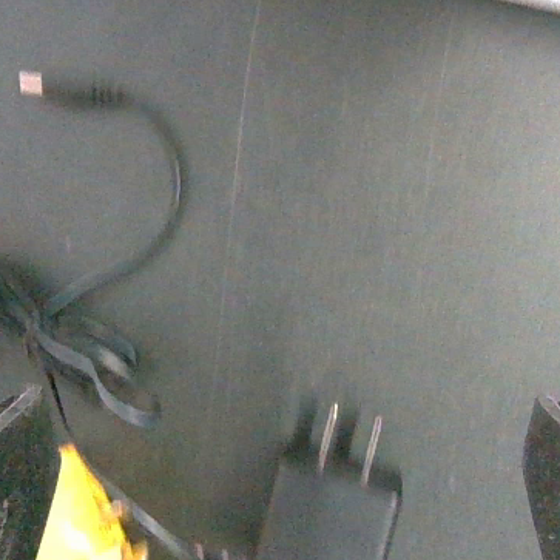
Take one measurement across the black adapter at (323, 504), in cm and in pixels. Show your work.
Real size ≈ 3.2 cm
Edges: (273, 492), (394, 523)
Size in the image = sqrt((394 - 273)^2 + (523 - 492)^2) = 125 px
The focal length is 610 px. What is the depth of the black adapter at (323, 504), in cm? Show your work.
Distance = focal length * real size / size in the image = 610 * 3.2 / 125 = 15.6 cm
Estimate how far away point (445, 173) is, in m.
0.185
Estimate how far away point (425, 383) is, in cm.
18.1
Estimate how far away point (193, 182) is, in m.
0.199
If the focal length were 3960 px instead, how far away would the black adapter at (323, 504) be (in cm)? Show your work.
Distance = focal length * real size / size in the image = 3960 * 3.2 / 125 = 101.4 cm
